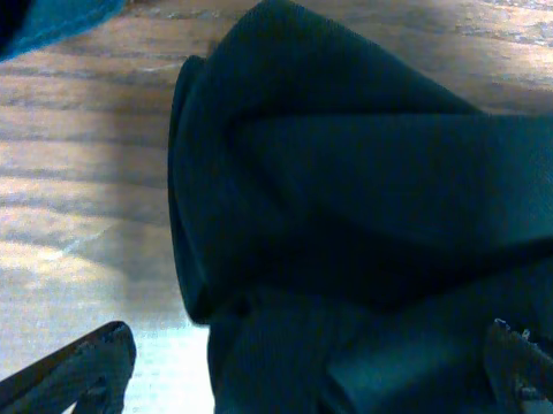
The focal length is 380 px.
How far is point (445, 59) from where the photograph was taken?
0.379 ft

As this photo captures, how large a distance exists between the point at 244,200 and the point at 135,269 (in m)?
0.045

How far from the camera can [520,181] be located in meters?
0.112

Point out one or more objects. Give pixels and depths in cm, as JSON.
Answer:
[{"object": "black fabric", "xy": [401, 173], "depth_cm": 11.5}]

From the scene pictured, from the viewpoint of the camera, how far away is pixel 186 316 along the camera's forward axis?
0.131m

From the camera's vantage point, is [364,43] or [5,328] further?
[5,328]

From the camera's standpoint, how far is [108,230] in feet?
0.424

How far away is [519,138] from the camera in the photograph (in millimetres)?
111

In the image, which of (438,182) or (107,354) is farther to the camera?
(438,182)

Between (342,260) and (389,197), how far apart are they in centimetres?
2.5

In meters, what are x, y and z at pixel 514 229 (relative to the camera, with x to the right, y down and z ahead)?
(0.076, 0.007, 0.113)

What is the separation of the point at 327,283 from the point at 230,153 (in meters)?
0.052

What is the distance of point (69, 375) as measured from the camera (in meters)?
0.074

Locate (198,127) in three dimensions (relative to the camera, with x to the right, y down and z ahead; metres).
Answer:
(-0.024, -0.025, 0.119)

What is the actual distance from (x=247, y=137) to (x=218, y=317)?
59 millimetres

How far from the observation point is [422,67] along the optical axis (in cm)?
11.6

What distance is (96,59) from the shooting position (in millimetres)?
123

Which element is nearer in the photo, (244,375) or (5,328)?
(244,375)
